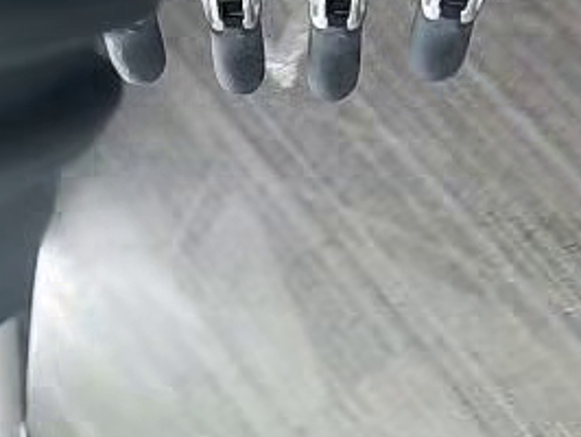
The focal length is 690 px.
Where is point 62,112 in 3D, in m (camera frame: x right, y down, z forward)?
(-0.021, -0.010, 0.062)

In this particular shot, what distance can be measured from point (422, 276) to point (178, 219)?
1.918 feet

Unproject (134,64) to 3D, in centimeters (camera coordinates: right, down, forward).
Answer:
(-4.5, -4.4, 19.1)

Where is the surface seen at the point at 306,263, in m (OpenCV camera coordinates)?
(0.025, 0.071, 1.098)

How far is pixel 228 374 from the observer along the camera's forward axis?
4.730 feet

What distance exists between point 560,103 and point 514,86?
5.1cm

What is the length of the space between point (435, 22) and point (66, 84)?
0.137 meters

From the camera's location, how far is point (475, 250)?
0.845 metres

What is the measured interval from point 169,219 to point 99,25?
4.383 ft

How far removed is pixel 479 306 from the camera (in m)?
0.875

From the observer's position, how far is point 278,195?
3.563ft

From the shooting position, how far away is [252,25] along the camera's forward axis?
174 millimetres

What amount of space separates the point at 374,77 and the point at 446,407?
47.7cm

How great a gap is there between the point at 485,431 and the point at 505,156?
1.324 feet

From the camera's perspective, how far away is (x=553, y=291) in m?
0.790

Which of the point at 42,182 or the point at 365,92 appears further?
the point at 365,92

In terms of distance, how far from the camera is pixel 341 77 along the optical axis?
7.87 inches

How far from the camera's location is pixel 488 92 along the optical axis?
2.452 ft

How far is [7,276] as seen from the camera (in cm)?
6.7

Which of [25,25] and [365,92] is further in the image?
[365,92]
